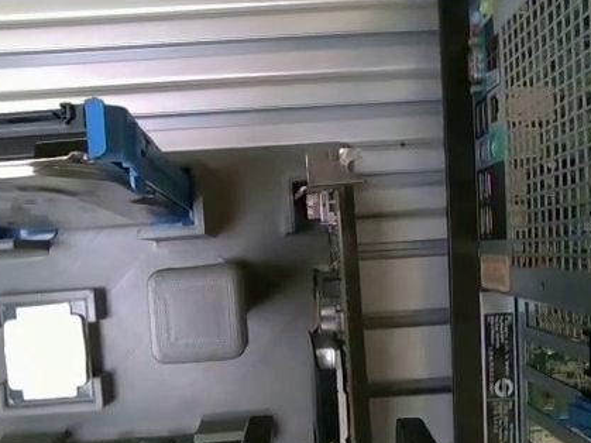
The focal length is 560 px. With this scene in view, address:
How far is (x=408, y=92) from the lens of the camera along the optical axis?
32.0cm

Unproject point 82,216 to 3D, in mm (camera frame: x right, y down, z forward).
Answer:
(-98, -2, 257)

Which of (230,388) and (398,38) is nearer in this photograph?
(230,388)

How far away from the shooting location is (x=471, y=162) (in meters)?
0.301

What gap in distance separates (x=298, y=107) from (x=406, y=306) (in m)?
0.128

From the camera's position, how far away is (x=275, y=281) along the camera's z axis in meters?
0.307

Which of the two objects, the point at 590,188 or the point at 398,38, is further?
the point at 398,38

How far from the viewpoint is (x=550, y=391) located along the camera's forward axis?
25.2 cm

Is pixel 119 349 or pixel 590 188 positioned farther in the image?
pixel 119 349

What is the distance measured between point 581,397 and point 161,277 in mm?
145

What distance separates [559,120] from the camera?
0.210 metres

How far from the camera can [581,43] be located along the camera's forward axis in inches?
7.54

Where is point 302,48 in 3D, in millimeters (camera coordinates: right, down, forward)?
(4, -97, 321)

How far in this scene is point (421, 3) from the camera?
1.056 feet

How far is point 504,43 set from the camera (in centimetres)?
26.2

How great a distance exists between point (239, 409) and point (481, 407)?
0.132m

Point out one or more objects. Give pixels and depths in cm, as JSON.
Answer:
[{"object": "blue-framed silver hard drive", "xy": [0, 165], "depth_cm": 16.0}, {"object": "gpu", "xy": [330, 399], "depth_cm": 23.0}, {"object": "square silver CPU chip", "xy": [45, 352], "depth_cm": 28.7}, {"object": "grey moulded holder tray", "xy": [254, 243], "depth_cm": 30.8}]

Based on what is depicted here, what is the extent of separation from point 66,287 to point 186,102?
123 mm
